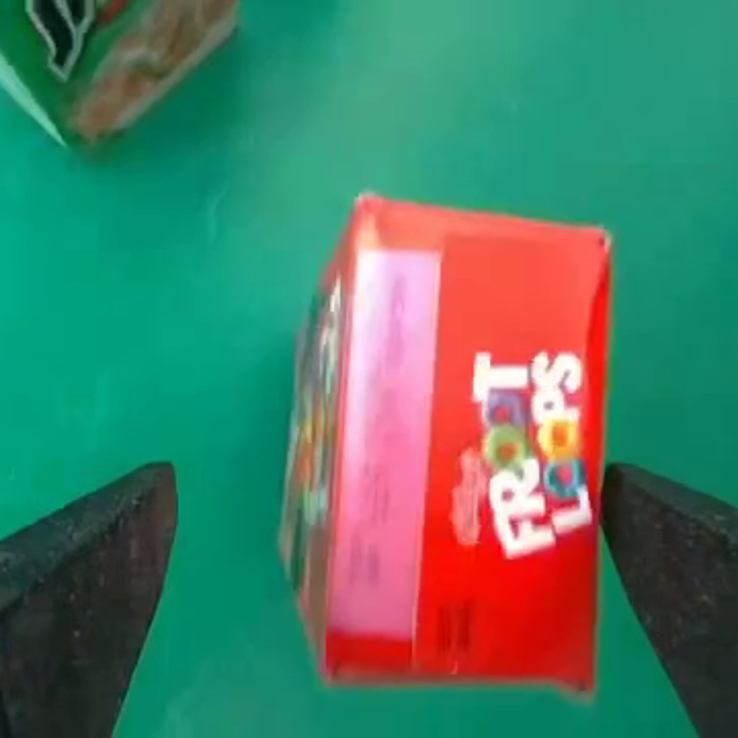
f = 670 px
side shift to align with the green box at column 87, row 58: left 7.4 cm
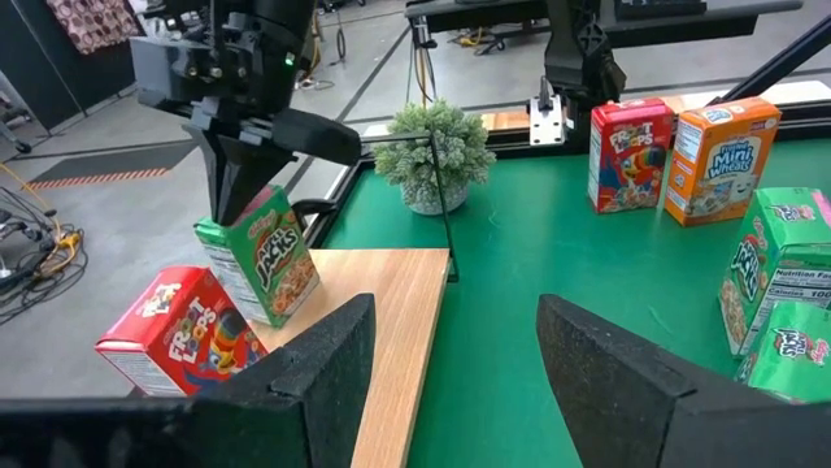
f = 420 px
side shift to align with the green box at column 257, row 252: left 15.2 cm
